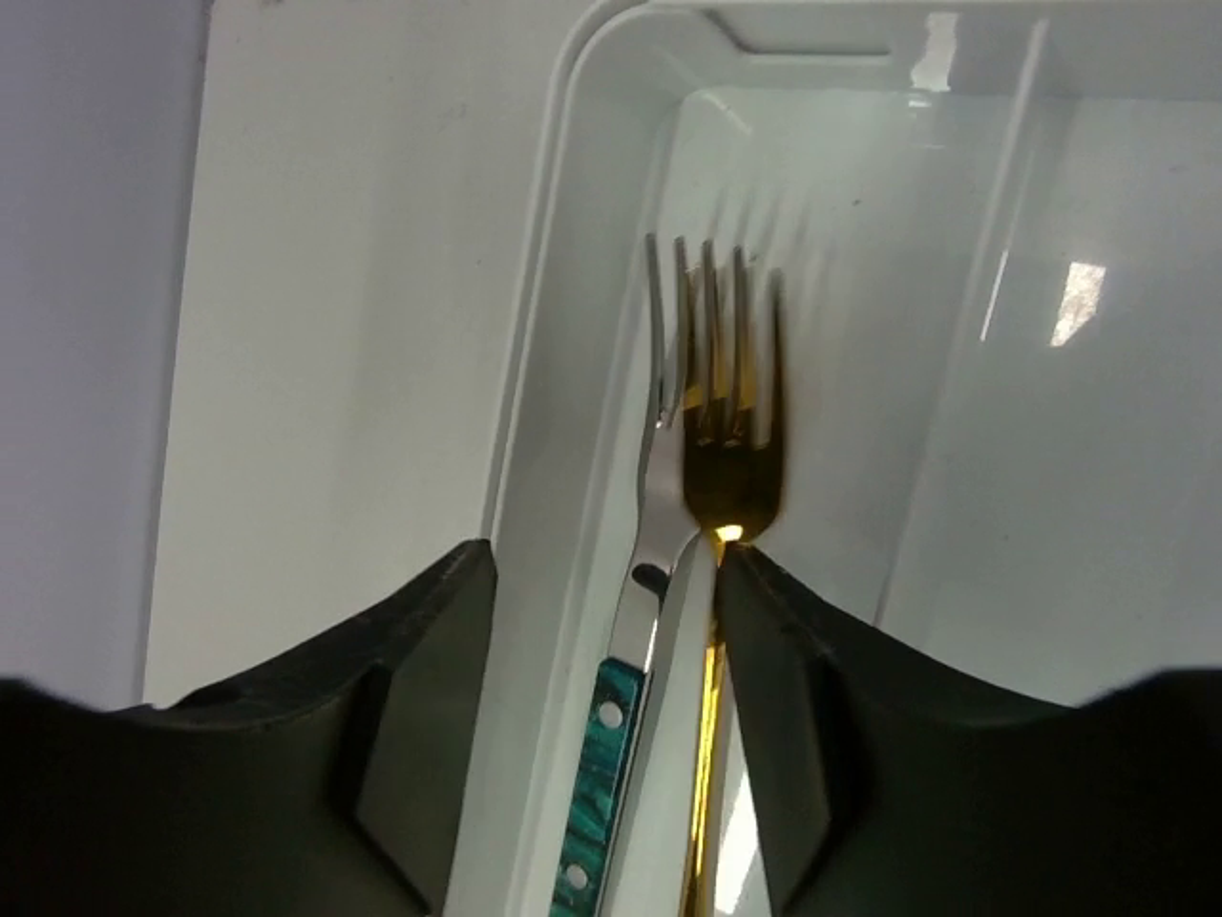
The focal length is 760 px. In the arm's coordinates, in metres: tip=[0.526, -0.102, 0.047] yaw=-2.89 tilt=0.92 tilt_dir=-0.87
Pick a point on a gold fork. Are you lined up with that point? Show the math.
Gold fork: at (736, 449)
Where the gripper would land if it went straight down: (673, 537)
Error right in the picture ≈ 0.016 m
Error up in the picture ≈ 0.021 m
Picture right, in the arm's axes = (cos(yaw), sin(yaw)) = (cos(-2.89), sin(-2.89)) = (-0.969, -0.249)
Picture up, in the arm's axes = (-sin(yaw), cos(yaw)) = (0.249, -0.969)
Move = error right × picture right + error up × picture up = 0.016 × (-0.969, -0.249) + 0.021 × (0.249, -0.969) = (-0.010, -0.024) m
Goal = tip + move = (0.526, -0.102) + (-0.010, -0.024) = (0.516, -0.126) m
Length of the move = √((-0.010)² + (-0.024)²) = 0.026 m
Lined up (within 0.02 m)? 0.026 ≥ 0.02, so no
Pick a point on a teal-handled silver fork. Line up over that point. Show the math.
Teal-handled silver fork: at (659, 440)
Where the gripper would land if it went straight down: (673, 537)
Error right in the picture ≈ -0.003 m
Error up in the picture ≈ 0.023 m
Picture right, in the arm's axes = (cos(yaw), sin(yaw)) = (cos(-2.89), sin(-2.89)) = (-0.969, -0.249)
Picture up, in the arm's axes = (-sin(yaw), cos(yaw)) = (0.249, -0.969)
Move = error right × picture right + error up × picture up = -0.003 × (-0.969, -0.249) + 0.023 × (0.249, -0.969) = (0.009, -0.022) m
Goal = tip + move = (0.526, -0.102) + (0.009, -0.022) = (0.535, -0.124) m
Length of the move = √(0.009² + (-0.022)²) = 0.024 m
Lined up before moving (within 0.02 m)? 0.024 ≥ 0.02, so no
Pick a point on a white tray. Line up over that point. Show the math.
White tray: at (545, 287)
Where the gripper would land if it went straight down: (673, 537)
Error right in the picture ≈ -0.014 m
Error up in the picture ≈ 0.054 m
Picture right, in the arm's axes = (cos(yaw), sin(yaw)) = (cos(-2.89), sin(-2.89)) = (-0.969, -0.249)
Picture up, in the arm's axes = (-sin(yaw), cos(yaw)) = (0.249, -0.969)
Move = error right × picture right + error up × picture up = -0.014 × (-0.969, -0.249) + 0.054 × (0.249, -0.969) = (0.027, -0.049) m
Goal = tip + move = (0.526, -0.102) + (0.027, -0.049) = (0.553, -0.151) m
Length of the move = √(0.027² + (-0.049)²) = 0.056 m
Lined up before moving (within 0.02 m)? 0.056 ≥ 0.02, so no
